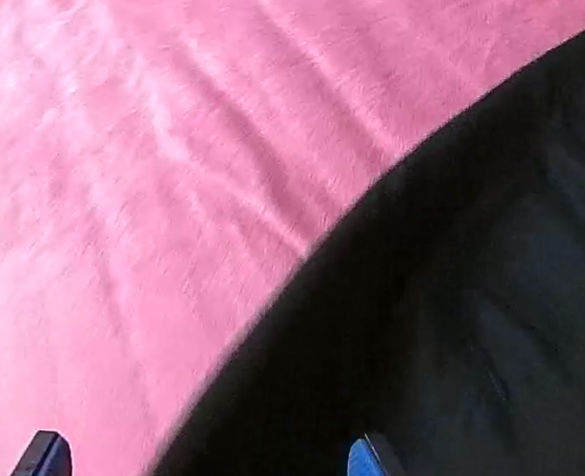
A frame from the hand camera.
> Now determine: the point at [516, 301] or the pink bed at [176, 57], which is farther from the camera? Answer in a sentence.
The pink bed is the more distant one.
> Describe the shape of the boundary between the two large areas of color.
A smooth diagonal curve
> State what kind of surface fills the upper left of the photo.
It is a soft, slightly wrinkled pink fabric.
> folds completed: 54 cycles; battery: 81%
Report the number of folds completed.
54 cycles
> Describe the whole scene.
A soft, wrinkled pink fabric fills the upper left of the view, and a large dark, nearly black area with a curved edge covers the lower right. The tips of what look like two gripper fingers show at the bottom edge, one dark and one blue.
